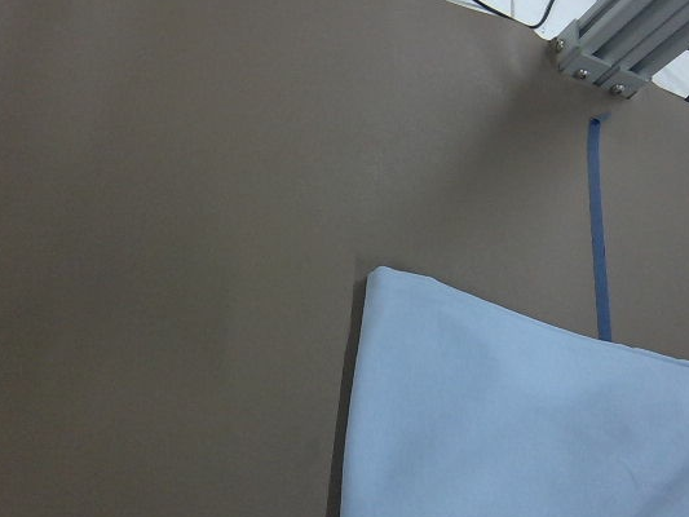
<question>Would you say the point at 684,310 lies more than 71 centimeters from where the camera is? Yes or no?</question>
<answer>no</answer>
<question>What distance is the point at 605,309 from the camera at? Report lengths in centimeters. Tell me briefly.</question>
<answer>Relative to the camera, the point at 605,309 sits at a depth of 37.2 centimeters.</answer>
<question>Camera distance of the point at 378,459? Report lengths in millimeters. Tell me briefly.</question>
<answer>The camera is separated from the point at 378,459 by 286 millimeters.</answer>
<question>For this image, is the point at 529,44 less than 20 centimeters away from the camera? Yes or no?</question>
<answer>no</answer>
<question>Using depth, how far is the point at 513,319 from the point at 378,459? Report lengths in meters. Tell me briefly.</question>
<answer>distance from the point at 513,319 to the point at 378,459 is roughly 0.116 meters</answer>
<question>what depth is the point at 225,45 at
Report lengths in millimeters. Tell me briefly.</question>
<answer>The distance between the lens and the point at 225,45 is 340 millimeters.</answer>
